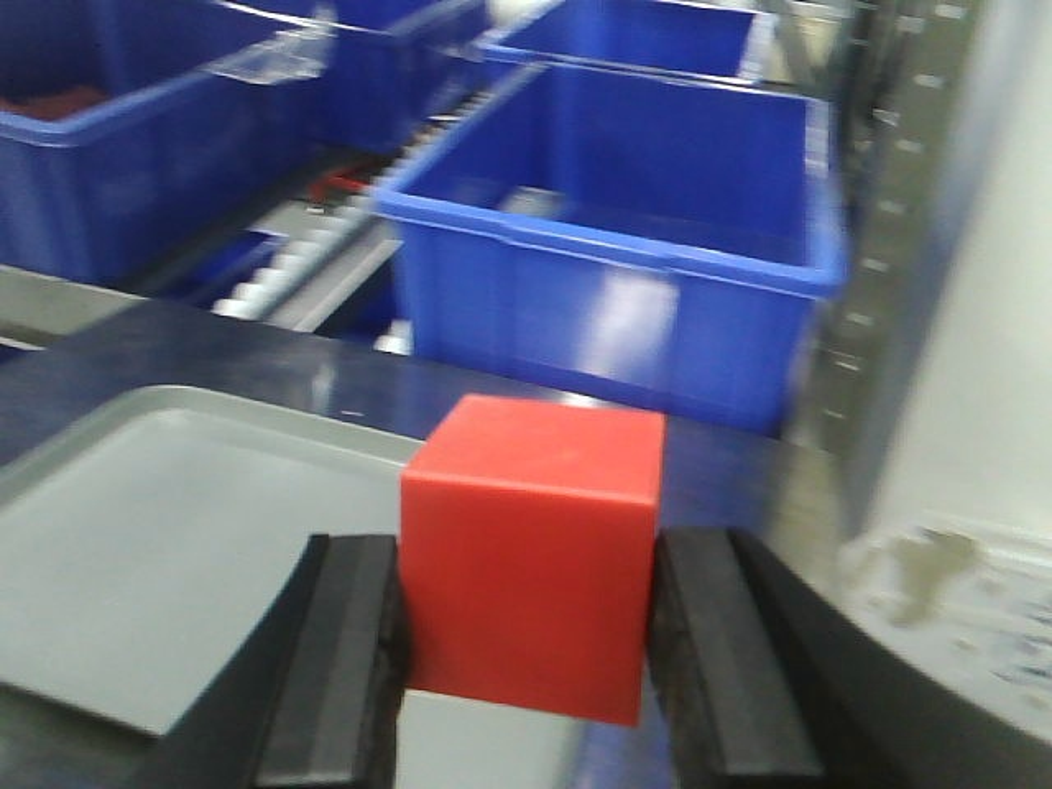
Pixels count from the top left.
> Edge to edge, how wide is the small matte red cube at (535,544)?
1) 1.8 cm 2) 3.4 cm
2)
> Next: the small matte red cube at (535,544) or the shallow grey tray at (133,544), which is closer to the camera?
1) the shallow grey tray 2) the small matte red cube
2)
